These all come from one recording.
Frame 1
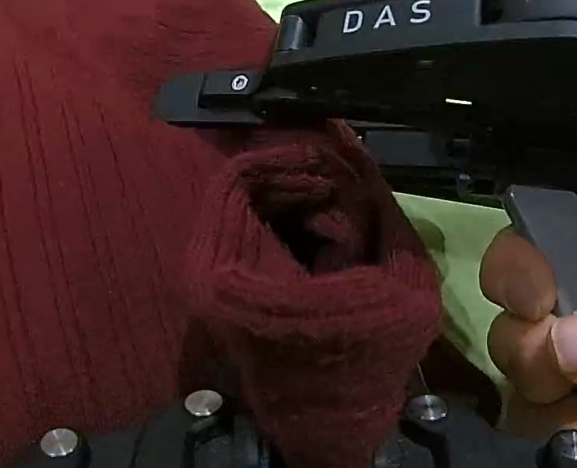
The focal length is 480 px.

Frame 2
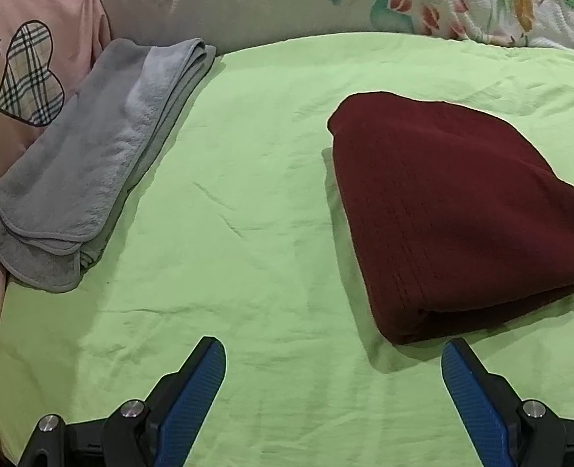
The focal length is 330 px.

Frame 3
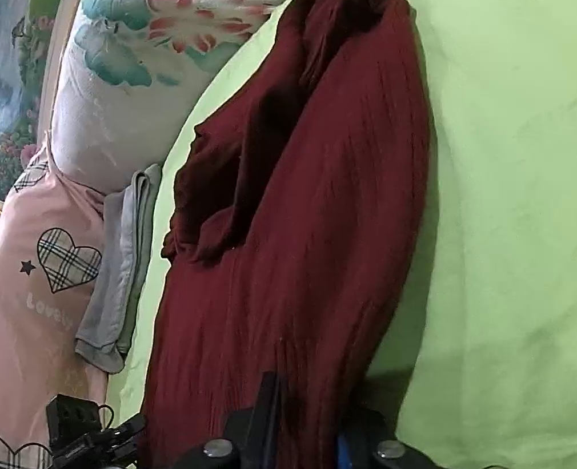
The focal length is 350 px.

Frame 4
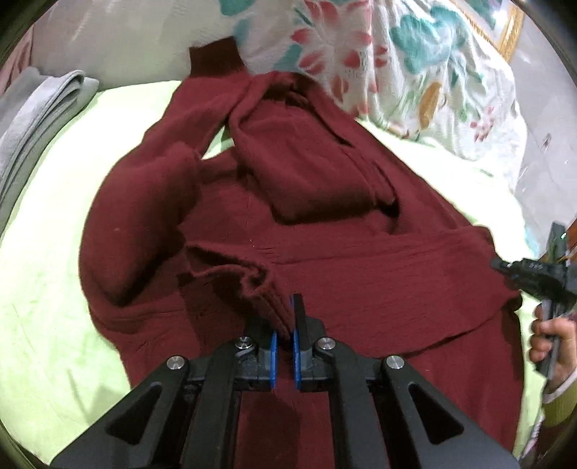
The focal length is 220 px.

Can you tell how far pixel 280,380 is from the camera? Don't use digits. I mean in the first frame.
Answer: seventy-five millimetres
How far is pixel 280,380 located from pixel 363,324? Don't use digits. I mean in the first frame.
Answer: seventeen millimetres
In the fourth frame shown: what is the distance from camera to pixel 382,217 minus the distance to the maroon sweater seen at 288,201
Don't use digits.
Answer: thirty-five millimetres
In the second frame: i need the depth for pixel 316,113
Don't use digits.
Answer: four hundred forty-one millimetres
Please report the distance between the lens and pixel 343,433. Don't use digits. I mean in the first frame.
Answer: seventy-five millimetres
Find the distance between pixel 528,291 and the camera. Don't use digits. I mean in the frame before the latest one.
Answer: seventy-six millimetres
